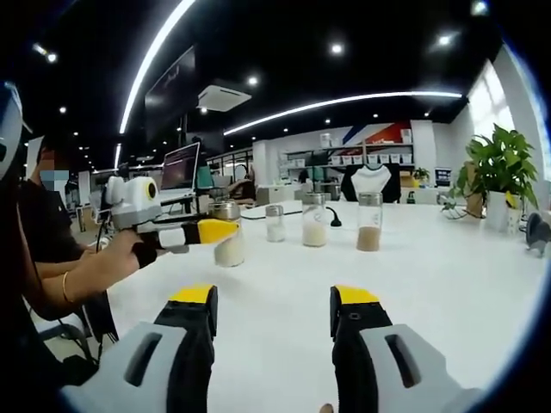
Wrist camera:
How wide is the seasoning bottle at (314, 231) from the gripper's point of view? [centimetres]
5.1 cm
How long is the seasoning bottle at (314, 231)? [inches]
4.8 in
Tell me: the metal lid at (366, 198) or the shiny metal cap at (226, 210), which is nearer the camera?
The shiny metal cap
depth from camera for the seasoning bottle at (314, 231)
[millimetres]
398 mm
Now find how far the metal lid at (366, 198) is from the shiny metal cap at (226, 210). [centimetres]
27.4 cm
